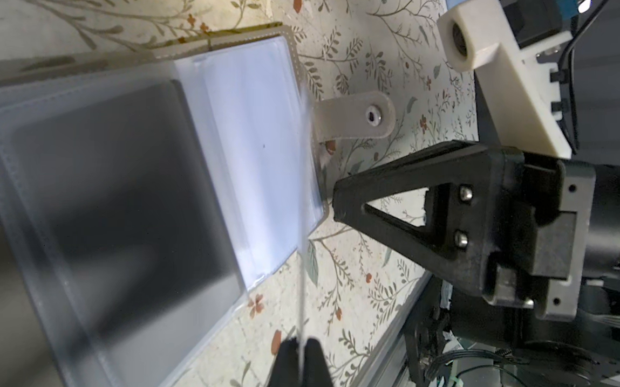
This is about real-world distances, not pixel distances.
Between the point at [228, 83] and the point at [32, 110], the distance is 7.2 centimetres.
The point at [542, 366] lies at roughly 33.1 centimetres from the camera.
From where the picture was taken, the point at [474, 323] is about 37.6 centimetres away.
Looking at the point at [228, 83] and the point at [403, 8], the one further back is the point at [403, 8].
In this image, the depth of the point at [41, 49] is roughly 9.8 centimetres.
